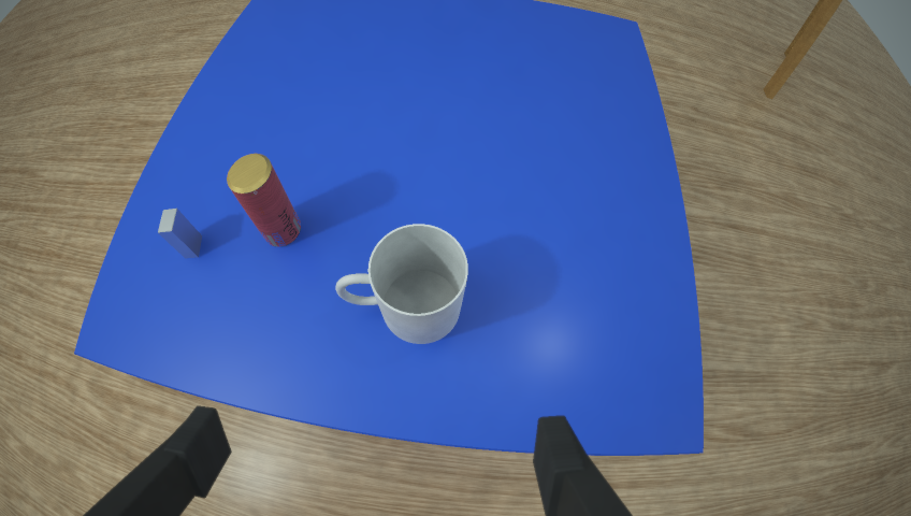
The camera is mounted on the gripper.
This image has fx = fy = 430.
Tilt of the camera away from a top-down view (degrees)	25°
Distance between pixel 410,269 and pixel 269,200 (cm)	18 cm
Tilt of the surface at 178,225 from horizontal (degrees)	89°
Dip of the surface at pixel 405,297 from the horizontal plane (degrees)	0°
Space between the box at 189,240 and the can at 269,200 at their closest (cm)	10 cm
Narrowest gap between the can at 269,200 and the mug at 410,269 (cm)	12 cm
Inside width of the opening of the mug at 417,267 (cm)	9 cm
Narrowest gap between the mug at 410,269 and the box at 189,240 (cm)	23 cm
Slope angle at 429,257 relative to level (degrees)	89°
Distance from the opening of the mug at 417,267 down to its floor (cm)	11 cm
